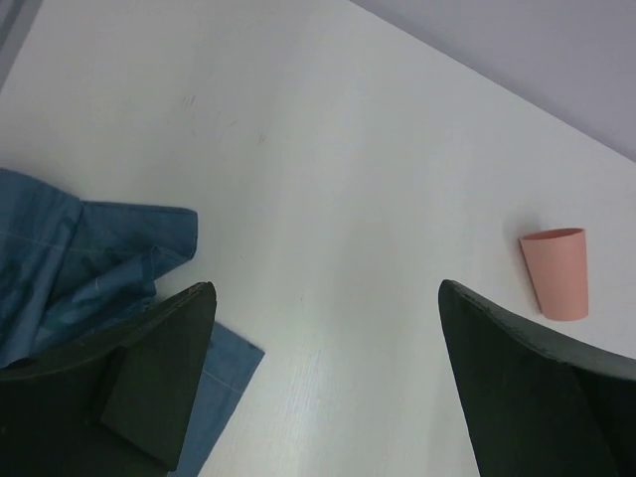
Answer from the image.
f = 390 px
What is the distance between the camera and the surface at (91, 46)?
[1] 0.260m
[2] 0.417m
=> [2]
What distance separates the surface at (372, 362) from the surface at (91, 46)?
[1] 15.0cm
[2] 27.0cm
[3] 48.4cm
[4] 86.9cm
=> [3]
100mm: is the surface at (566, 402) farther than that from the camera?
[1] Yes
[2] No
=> [2]
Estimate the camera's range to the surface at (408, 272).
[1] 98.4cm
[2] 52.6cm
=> [2]
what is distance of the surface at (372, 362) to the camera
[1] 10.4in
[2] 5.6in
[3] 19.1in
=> [3]
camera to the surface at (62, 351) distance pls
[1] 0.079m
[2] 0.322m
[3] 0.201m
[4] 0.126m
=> [1]
